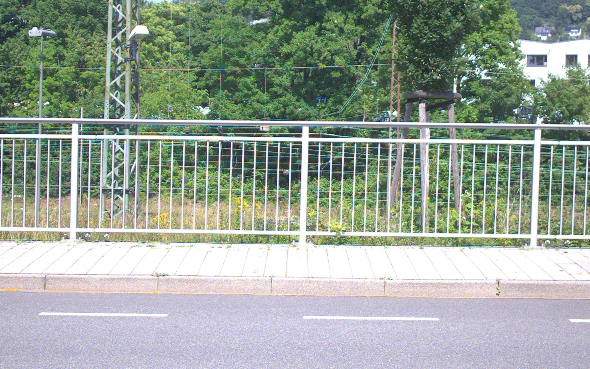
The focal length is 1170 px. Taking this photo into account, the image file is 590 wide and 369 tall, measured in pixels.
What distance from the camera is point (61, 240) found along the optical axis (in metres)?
11.9

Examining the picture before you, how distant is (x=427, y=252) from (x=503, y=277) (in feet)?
4.50

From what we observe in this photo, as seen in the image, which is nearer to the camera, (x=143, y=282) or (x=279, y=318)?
(x=279, y=318)

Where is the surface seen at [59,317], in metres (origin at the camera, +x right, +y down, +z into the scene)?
(-1.70, 0.95, 8.49)

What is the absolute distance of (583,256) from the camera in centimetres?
1147

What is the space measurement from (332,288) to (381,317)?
1.68 m

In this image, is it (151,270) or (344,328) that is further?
(151,270)

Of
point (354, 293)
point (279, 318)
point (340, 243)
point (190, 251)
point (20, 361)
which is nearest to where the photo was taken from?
point (20, 361)

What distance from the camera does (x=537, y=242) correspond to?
12.3 metres

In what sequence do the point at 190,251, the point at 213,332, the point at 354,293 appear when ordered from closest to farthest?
the point at 213,332 → the point at 354,293 → the point at 190,251

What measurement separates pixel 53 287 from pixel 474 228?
586cm

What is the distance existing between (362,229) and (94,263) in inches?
125

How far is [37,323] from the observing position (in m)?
8.07

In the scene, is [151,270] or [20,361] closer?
[20,361]

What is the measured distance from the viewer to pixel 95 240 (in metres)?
12.0

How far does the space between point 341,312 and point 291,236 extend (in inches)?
156

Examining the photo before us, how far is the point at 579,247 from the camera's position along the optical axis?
1206 cm

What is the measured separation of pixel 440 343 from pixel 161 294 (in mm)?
2890

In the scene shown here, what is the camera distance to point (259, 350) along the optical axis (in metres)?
7.21

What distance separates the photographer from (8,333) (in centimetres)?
778

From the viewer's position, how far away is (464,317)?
8654mm

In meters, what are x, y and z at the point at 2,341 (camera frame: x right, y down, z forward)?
(-1.85, 0.98, 7.41)

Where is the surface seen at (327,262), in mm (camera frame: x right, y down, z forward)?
(298, 714, 10800)
